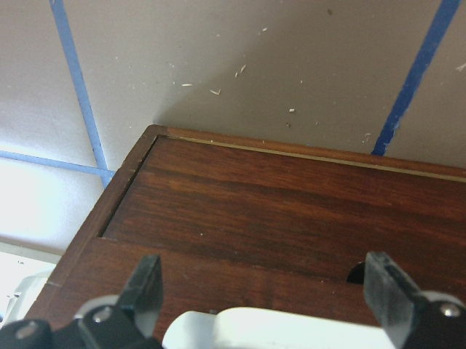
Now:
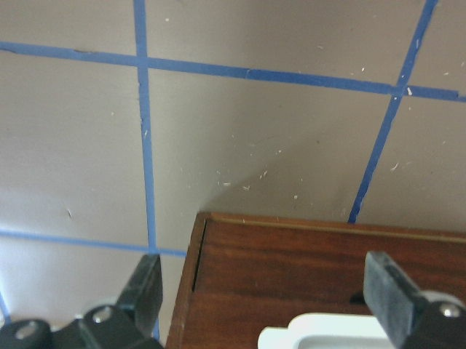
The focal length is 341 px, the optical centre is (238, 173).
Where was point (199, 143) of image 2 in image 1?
[137, 10]
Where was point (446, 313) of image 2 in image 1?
on the gripper
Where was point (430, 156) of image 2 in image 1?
out of view
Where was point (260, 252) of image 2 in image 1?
[222, 187]
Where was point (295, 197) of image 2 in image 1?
[292, 111]
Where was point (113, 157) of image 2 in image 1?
[21, 34]
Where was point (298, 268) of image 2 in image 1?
[276, 216]
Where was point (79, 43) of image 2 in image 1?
out of view
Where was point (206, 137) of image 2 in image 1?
out of view
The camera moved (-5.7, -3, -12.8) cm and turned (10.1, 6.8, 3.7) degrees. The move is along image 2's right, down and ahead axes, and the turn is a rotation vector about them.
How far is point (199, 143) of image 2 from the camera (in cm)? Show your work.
Match in image 1: (137, 10)
Lens distortion: small
With the camera's turn undone = (137, 10) rotated by (-10.1, -6.8, -3.7) degrees = (91, 81)
Disparity in x = 91 − 199 = -108 px
Pixels from centre = 91 − 238 = -147 px
Depth = (focal length × move right − pixels from centre × move ahead) ÷ disparity = (341 × (-5.7) − (-147) × (-12.8)) ÷ (-108) = (-1943.7 − 1881.6) ÷ (-108) = -3825.3 ÷ (-108) = 35.4 cm
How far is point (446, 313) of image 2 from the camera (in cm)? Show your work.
Match in image 1: it moves with the camera, so can't triangulate
Estimated depth ≈ 9.4 cm
